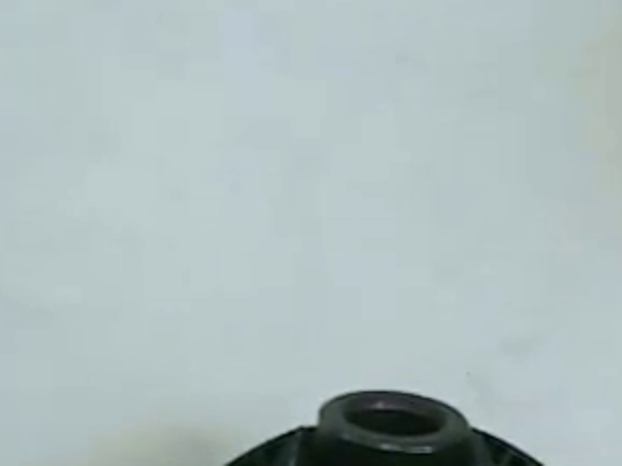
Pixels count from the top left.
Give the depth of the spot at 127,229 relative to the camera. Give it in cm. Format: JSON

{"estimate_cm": 21.2}

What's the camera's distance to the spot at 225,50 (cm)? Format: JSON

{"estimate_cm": 22.7}

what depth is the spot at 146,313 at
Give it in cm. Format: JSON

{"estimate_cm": 20.8}

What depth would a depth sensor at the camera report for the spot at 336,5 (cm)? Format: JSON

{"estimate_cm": 23.5}

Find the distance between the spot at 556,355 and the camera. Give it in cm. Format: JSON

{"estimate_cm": 22.0}

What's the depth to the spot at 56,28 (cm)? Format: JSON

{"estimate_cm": 22.2}

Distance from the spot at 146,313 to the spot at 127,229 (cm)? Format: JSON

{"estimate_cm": 1.8}

